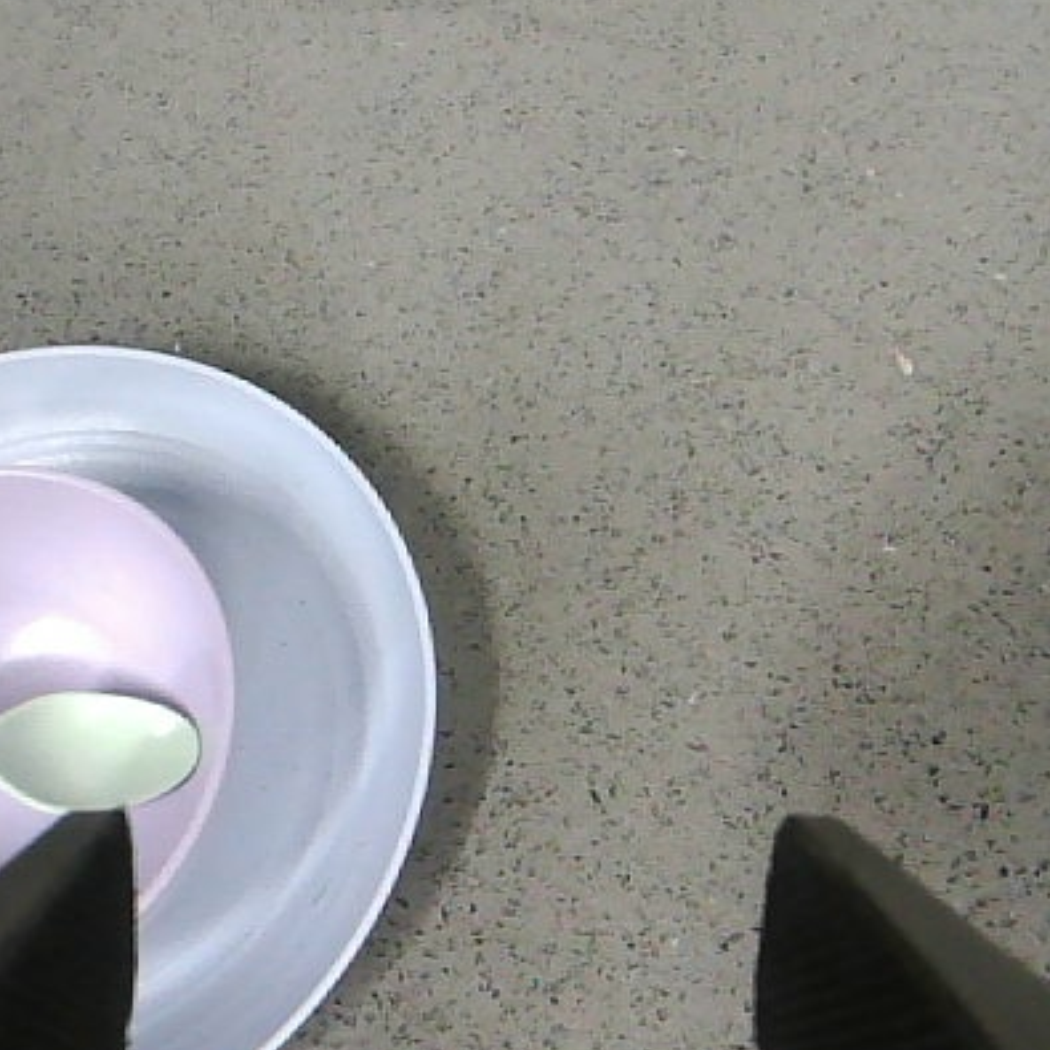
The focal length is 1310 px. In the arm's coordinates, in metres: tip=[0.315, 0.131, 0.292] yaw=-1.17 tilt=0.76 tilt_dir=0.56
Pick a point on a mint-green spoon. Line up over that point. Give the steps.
Mint-green spoon: pixel (70, 753)
Going straight down, the gripper lands at: (566, 1034)
Error right in the picture ≈ -0.124 m
Error up in the picture ≈ 0.067 m
Picture right, in the arm's axes = (cos(yaw), sin(yaw)) = (cos(-1.17), sin(-1.17)) = (0.390, -0.921)
Picture up, in the arm's axes = (-sin(yaw), cos(yaw)) = (0.921, 0.390)
Move = error right × picture right + error up × picture up = -0.124 × (0.390, -0.921) + 0.067 × (0.921, 0.390) = (0.013, 0.140) m
New position = tip + move = (0.315, 0.131) + (0.013, 0.140) = (0.328, 0.271) m
Distance to move = √(0.013² + 0.140²) = 0.141 m
Lined up before the move (within 0.02 m)? 0.141 ≥ 0.02, so no
